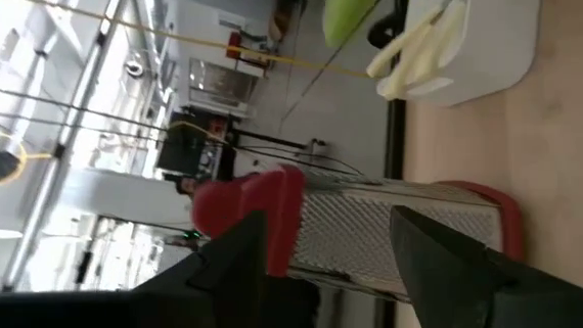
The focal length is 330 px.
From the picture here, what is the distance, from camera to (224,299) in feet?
0.21

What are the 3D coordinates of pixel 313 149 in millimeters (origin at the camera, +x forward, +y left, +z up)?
(3375, -225, 146)

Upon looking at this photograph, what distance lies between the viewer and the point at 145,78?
12.696 ft

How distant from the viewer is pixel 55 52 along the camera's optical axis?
114.18 inches

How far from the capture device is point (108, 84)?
138.59 inches

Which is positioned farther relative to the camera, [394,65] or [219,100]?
[219,100]

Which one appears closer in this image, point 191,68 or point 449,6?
point 449,6

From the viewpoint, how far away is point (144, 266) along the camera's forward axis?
327.3cm

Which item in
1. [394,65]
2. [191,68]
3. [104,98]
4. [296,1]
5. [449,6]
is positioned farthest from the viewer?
[296,1]

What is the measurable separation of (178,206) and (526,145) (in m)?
3.17

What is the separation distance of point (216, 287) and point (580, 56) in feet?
1.04

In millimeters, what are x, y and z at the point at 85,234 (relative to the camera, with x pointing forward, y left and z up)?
(3195, 1986, -680)

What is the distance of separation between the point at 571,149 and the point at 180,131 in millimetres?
2823

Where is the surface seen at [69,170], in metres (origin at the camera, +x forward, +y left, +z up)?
(3.047, 2.048, -0.057)

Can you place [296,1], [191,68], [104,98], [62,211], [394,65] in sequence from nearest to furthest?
[394,65] < [62,211] < [104,98] < [191,68] < [296,1]

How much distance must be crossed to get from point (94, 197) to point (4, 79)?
1.16m

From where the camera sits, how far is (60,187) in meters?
2.99

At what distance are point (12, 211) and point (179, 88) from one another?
2269mm

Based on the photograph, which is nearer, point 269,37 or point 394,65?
point 394,65

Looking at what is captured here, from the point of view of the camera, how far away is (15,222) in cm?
285.3

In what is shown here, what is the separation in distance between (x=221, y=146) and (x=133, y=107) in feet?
5.21

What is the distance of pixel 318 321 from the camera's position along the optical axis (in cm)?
216.7

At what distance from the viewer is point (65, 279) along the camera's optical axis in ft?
10.02
